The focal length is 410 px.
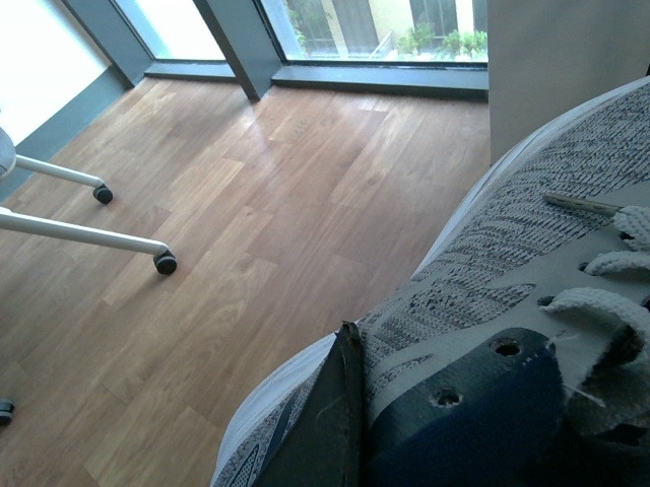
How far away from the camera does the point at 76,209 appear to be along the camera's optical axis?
1.284m

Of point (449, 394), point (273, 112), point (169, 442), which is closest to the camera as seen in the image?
point (449, 394)

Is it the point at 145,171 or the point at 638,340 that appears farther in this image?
the point at 145,171

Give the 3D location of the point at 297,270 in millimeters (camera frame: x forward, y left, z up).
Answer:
(826, 56, -42)

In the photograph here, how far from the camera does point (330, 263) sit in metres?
0.806

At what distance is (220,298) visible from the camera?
849mm

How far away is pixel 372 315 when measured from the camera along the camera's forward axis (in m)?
0.111

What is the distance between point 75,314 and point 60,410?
0.798 feet

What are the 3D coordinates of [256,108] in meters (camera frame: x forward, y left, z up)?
(1.325, 0.223, 0.464)

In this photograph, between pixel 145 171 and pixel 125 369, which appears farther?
pixel 145 171

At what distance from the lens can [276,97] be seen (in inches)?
51.95

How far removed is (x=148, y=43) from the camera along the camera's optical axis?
1798 millimetres

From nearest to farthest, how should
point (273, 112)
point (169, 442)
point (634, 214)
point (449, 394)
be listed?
1. point (449, 394)
2. point (634, 214)
3. point (169, 442)
4. point (273, 112)

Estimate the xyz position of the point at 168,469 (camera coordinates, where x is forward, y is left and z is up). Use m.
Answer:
(0.661, 0.257, -0.362)

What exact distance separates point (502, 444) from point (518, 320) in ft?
0.088

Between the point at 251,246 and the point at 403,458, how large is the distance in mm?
875

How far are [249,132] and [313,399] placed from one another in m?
1.252

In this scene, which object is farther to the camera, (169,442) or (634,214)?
(169,442)

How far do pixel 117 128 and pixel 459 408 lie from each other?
1.812m

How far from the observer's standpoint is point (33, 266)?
3.801ft

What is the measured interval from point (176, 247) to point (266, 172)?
300 millimetres

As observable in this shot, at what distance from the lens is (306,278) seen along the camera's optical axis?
2.635 feet

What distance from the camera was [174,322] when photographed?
854 mm
